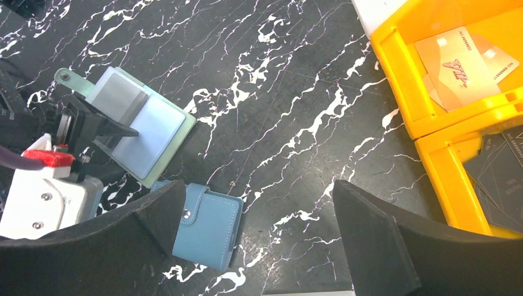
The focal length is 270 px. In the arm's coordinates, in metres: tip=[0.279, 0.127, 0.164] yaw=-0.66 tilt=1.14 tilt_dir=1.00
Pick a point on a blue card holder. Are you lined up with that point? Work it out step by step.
Blue card holder: at (210, 223)
Where the gripper would land if it went straight down: (286, 202)
Offset right in the image: about -0.079 m
Offset up in the image: about -0.021 m
Image right, in the arm's axes = (cos(yaw), sin(yaw)) = (cos(-0.66), sin(-0.66)) = (0.790, -0.613)
Image up, in the arm's axes = (-sin(yaw), cos(yaw)) = (0.613, 0.790)
Move = offset right * image right + offset up * image up = -0.079 * (0.790, -0.613) + (-0.021) * (0.613, 0.790) = (-0.075, 0.032) m
Target = tip + move = (0.279, 0.127) + (-0.075, 0.032) = (0.204, 0.159) m
Length of the move = sqrt((-0.075)^2 + 0.032^2) = 0.082 m
Lined up (within 0.02 m)? 0.082 >= 0.02, so no
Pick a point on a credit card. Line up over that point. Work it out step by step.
Credit card: at (458, 71)
Where the gripper would land if it went straight down: (286, 202)
Offset right in the image: about 0.189 m
Offset up in the image: about 0.132 m
Image right, in the arm's axes = (cos(yaw), sin(yaw)) = (cos(-0.66), sin(-0.66)) = (0.790, -0.613)
Image up, in the arm's axes = (-sin(yaw), cos(yaw)) = (0.613, 0.790)
Move = offset right * image right + offset up * image up = 0.189 * (0.790, -0.613) + 0.132 * (0.613, 0.790) = (0.230, -0.012) m
Target = tip + move = (0.279, 0.127) + (0.230, -0.012) = (0.509, 0.115) m
Length of the move = sqrt(0.230^2 + (-0.012)^2) = 0.230 m
Lined up to begin with (within 0.02 m)? 0.230 >= 0.02, so no
